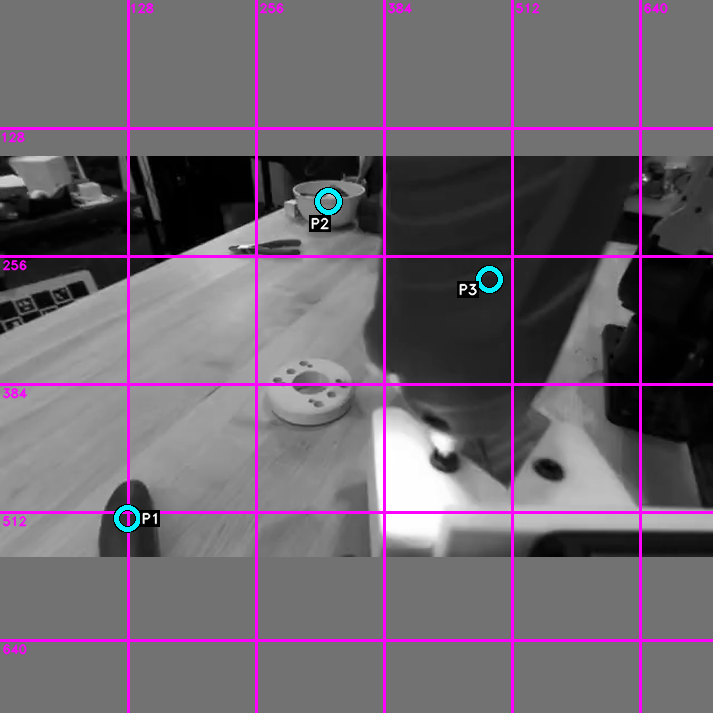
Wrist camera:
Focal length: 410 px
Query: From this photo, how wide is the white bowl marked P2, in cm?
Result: 12.3 cm
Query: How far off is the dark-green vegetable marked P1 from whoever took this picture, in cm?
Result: 28.1 cm
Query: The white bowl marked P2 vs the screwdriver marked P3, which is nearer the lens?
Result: The screwdriver
